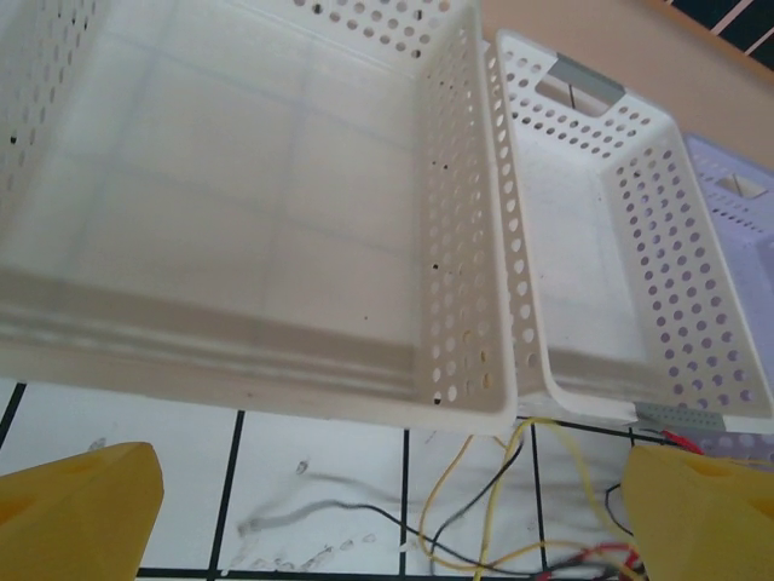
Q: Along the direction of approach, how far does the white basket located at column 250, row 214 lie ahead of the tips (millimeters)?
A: About 221 mm.
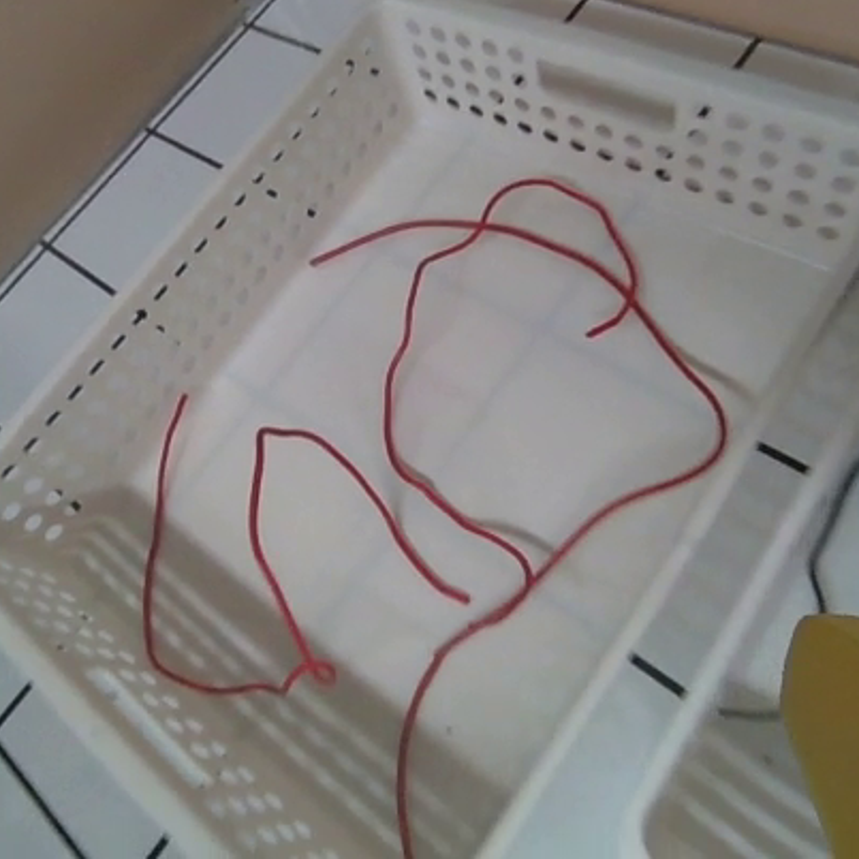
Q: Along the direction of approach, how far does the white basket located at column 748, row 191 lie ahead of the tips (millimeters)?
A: About 284 mm.
